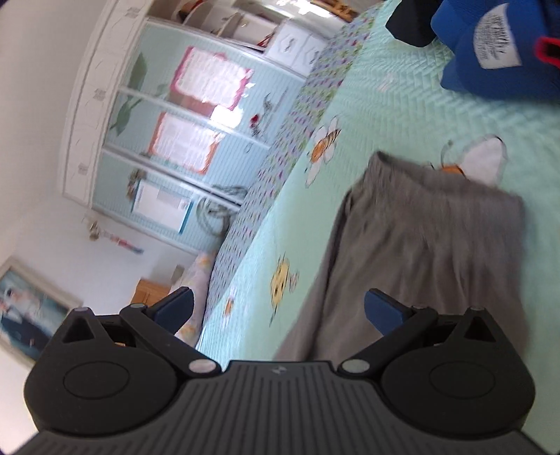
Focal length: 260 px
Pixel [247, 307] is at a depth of 58.2 centimetres.
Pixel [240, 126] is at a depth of 220.4 centimetres.
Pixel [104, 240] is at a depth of 220.5 centimetres.
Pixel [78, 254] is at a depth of 188.6 centimetres.
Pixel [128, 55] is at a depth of 170.6 centimetres.
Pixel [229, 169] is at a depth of 241.7 centimetres.
